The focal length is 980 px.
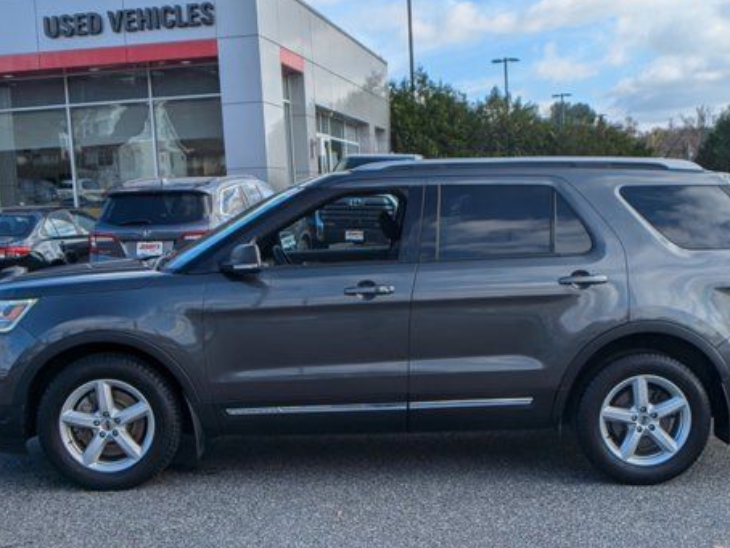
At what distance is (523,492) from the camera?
5.32 metres

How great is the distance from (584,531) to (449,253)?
168 cm

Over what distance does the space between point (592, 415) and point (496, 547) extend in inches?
45.2

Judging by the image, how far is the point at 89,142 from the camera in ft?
80.3

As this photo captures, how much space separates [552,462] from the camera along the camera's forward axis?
19.3 ft

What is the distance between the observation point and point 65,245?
46.3 feet

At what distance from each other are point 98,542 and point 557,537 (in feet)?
7.28

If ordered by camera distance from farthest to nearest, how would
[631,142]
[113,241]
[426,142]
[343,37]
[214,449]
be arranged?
1. [631,142]
2. [426,142]
3. [343,37]
4. [113,241]
5. [214,449]

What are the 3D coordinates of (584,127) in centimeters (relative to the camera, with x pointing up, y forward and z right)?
(818, 5500, 1228)

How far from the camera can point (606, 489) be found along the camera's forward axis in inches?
210

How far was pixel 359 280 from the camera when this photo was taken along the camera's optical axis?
17.7 feet

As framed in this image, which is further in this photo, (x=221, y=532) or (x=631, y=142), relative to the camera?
(x=631, y=142)

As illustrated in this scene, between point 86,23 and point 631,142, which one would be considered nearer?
point 86,23

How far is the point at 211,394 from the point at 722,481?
290cm

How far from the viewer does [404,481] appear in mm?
5588

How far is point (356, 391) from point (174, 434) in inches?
41.1

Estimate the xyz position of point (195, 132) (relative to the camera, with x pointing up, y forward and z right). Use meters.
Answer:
(3.39, 23.91, -4.07)

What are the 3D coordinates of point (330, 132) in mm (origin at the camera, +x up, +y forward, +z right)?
(4432, 31105, -1078)

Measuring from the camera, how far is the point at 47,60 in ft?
75.0

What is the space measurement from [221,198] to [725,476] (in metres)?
7.25

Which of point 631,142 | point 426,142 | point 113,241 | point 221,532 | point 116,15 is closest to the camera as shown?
point 221,532

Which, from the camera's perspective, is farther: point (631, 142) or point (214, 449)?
point (631, 142)

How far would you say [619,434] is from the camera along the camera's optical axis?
17.8 ft
